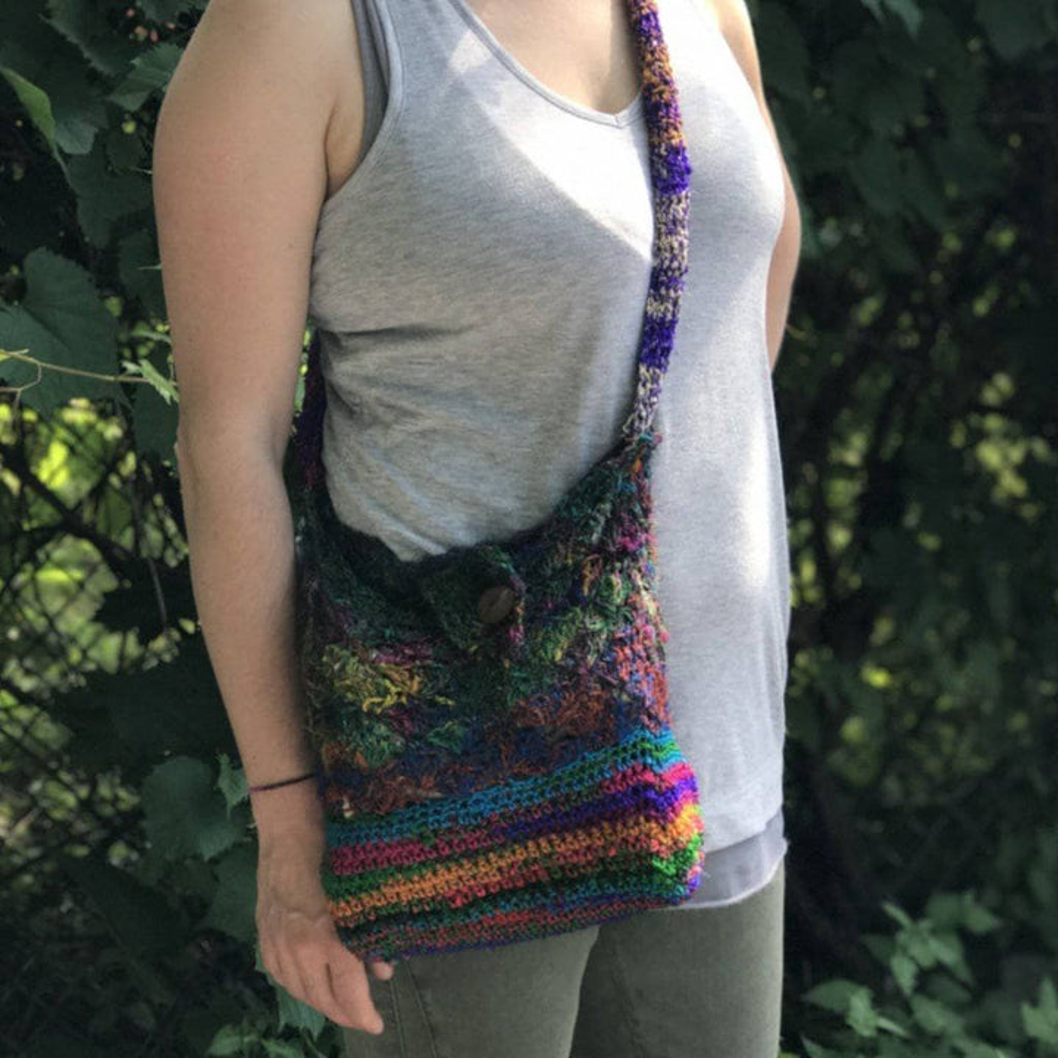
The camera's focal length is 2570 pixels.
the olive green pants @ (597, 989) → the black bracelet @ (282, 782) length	0.35 m
